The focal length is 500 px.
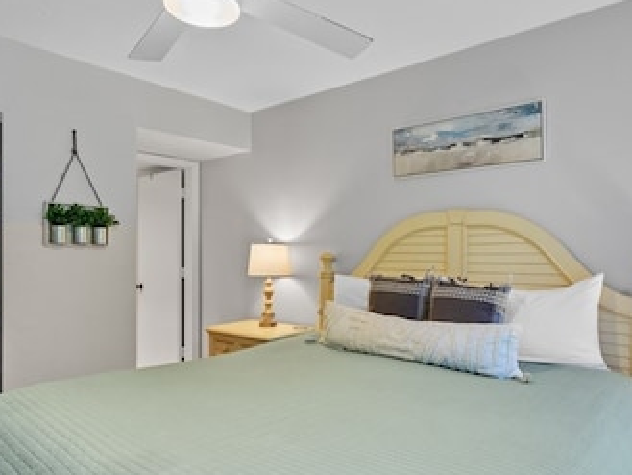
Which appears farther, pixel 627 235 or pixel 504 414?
pixel 627 235

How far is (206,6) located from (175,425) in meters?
1.26

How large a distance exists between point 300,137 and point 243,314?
152 cm

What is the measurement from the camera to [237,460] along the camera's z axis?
45.9 inches

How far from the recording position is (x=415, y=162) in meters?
3.01

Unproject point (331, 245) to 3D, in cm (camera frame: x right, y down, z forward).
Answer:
(12, 6, 351)

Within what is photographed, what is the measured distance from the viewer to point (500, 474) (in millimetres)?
1067

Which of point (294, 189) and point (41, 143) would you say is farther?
point (294, 189)

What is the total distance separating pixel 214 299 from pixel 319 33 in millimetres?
2995

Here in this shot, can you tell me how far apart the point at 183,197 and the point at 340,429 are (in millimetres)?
3638

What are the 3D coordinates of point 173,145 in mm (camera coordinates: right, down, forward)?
(-1075, -696, 3937)

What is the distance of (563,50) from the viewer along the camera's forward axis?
7.99 ft

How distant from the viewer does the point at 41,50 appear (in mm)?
3004

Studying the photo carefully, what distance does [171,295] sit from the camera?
4.67 metres

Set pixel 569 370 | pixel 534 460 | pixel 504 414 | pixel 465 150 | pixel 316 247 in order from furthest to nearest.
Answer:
1. pixel 316 247
2. pixel 465 150
3. pixel 569 370
4. pixel 504 414
5. pixel 534 460

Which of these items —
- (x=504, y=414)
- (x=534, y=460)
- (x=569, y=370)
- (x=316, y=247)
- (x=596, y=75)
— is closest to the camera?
(x=534, y=460)

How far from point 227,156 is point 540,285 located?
283cm

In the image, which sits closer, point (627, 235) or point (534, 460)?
point (534, 460)

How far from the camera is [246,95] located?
3.73 metres

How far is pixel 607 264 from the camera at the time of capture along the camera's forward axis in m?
2.26

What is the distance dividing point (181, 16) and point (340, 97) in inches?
76.7

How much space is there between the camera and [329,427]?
54.2 inches

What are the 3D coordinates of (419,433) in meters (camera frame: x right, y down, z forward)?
(0.29, 0.54, 1.32)
